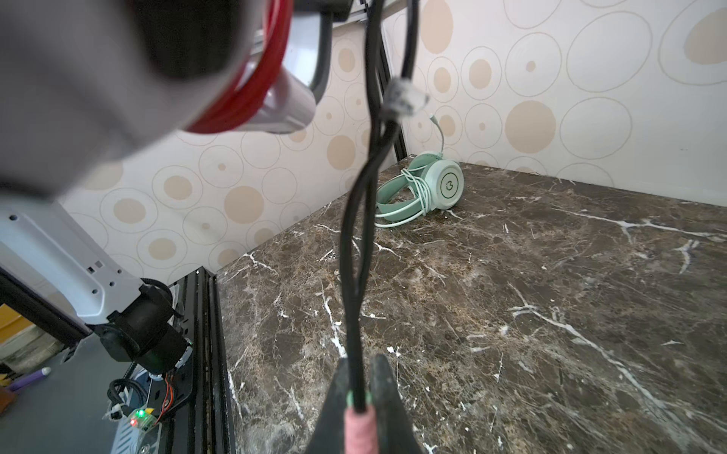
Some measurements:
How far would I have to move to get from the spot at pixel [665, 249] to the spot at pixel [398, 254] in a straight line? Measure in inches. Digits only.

15

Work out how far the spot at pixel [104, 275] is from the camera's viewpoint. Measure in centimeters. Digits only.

34

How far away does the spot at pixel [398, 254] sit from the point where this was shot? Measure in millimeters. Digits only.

503

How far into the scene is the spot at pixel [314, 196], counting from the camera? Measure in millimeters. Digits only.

834

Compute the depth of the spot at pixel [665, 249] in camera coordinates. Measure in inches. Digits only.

13

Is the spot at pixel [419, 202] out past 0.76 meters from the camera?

No

